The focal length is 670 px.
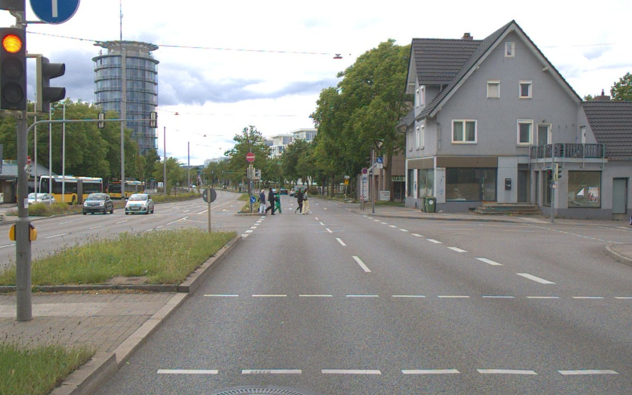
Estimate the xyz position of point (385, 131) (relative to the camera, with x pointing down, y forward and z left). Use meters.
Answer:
(-5.74, 60.97, -6.34)

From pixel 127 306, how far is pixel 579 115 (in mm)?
41166

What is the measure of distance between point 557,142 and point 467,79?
7.27m

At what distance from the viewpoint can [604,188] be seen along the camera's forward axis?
40.2m

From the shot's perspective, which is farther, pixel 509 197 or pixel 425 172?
pixel 425 172

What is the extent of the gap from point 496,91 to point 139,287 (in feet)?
125

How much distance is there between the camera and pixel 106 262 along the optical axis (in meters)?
11.6

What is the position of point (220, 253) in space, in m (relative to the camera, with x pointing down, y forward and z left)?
(1.15, 14.33, 2.05)

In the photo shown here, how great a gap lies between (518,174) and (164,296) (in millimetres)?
38095

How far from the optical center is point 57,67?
7494 mm

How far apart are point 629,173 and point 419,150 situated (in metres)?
14.7

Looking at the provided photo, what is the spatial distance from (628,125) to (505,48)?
9.02 m

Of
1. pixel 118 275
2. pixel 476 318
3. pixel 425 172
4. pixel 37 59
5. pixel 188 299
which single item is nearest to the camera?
pixel 37 59

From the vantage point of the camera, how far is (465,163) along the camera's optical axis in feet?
144

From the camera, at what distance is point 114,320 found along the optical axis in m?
7.61

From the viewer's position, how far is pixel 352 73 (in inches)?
2494

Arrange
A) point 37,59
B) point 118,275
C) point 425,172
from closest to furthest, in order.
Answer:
point 37,59 < point 118,275 < point 425,172

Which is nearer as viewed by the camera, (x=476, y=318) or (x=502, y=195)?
(x=476, y=318)

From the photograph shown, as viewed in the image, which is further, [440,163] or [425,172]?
[425,172]

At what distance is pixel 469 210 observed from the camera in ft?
145

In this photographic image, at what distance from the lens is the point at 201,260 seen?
12288mm

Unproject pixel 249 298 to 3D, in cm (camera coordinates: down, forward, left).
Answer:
(138, 957, 96)

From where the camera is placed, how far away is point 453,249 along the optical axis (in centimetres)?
1833
